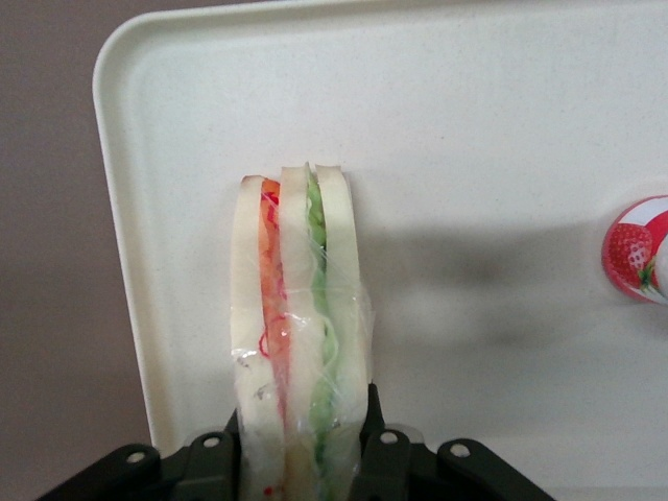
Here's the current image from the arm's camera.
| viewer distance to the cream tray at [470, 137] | 7.3 inches. |
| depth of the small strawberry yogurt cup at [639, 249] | 6.5 inches. |
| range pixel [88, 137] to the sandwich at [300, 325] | 6.0 inches. |
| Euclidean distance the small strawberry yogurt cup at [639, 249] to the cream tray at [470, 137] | 3.3 inches. |
